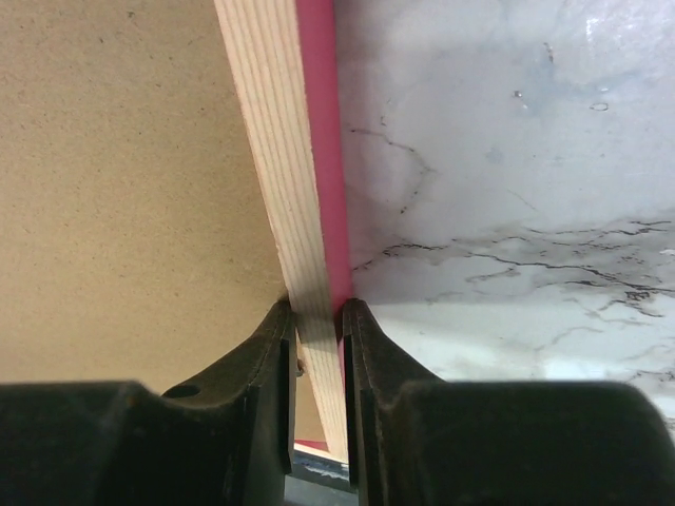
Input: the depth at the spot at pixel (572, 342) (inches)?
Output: around 5.4 inches
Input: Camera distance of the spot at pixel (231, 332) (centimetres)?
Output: around 17.0 centimetres
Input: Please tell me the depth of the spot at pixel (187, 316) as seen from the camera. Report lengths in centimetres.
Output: around 16.8 centimetres
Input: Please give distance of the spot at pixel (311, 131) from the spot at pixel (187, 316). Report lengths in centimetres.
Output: around 11.2 centimetres
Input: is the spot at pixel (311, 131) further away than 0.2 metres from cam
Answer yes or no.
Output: no
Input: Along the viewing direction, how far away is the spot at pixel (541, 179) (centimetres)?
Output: around 9.6 centimetres
